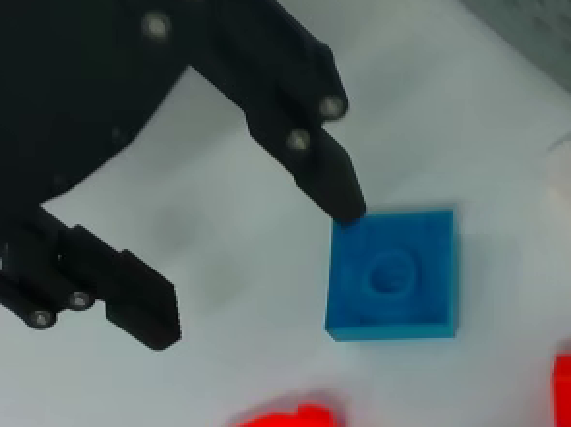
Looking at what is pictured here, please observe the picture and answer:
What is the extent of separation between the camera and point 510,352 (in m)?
0.29

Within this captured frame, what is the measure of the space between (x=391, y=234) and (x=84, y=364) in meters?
0.10

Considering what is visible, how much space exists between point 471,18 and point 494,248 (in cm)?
7.1

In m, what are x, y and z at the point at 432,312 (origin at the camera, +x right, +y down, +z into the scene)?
(0.036, 0.024, 0.288)

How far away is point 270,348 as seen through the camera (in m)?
0.31

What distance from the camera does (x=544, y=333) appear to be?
0.29 metres

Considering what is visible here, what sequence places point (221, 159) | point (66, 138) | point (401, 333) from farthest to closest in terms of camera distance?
point (221, 159), point (401, 333), point (66, 138)

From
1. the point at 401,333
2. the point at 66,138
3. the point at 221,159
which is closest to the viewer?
the point at 66,138

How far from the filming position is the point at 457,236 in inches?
12.08

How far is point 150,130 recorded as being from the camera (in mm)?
355

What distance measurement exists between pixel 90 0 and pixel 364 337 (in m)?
0.13

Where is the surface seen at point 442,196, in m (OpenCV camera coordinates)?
(0.042, -0.005, 0.313)

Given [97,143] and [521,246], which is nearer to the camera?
[97,143]

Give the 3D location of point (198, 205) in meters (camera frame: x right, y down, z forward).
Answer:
(-0.025, -0.002, 0.338)

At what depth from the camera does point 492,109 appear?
0.32m

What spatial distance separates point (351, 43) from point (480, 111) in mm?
47

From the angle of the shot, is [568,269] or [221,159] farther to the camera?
[221,159]

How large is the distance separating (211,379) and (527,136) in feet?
0.35

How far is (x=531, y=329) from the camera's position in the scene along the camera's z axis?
29.0cm

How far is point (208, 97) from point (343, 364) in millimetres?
98

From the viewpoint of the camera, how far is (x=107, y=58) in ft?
0.69

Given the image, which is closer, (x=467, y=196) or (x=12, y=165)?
(x=12, y=165)

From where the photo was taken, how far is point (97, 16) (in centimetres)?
20.3
